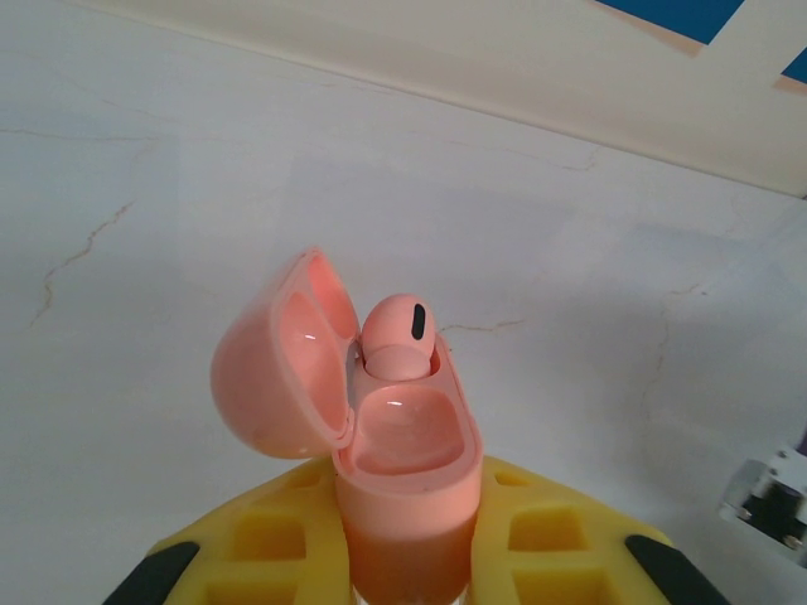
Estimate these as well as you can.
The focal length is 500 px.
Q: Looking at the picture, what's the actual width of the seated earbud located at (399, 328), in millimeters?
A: 13 millimeters
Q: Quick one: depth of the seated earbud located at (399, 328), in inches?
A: 3.5 inches
